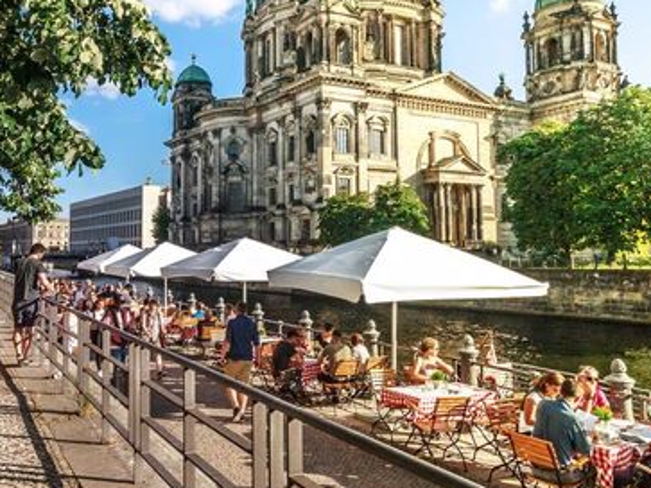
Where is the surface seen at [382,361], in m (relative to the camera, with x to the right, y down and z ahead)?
(1.05, 2.26, 13.37)

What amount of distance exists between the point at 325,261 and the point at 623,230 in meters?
36.5

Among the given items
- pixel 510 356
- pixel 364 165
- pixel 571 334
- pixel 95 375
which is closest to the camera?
pixel 95 375

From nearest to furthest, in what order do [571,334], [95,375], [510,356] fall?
[95,375] < [510,356] < [571,334]

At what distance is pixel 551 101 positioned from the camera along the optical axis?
273 feet

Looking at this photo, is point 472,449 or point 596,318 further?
point 596,318

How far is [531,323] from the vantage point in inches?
1657

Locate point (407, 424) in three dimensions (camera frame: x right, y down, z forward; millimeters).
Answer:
(1160, 2623, 10170)

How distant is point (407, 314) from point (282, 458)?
1704 inches

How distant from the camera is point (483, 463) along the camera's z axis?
30.1 feet

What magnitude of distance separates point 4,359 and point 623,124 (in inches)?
1594

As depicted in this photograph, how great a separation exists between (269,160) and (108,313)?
222 feet

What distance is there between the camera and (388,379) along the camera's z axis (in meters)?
13.4

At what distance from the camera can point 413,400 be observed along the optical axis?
9.23 metres

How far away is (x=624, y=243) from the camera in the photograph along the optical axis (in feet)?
144

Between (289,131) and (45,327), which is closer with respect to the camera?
(45,327)

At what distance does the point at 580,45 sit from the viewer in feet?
265

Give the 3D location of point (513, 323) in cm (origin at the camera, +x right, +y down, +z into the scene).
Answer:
(1094, 471, 4199)

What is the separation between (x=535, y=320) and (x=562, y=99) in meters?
45.9

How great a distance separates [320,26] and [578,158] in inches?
1510

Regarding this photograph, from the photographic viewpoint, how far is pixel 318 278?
438 inches

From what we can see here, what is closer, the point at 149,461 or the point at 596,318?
the point at 149,461

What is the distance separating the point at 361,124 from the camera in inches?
2893
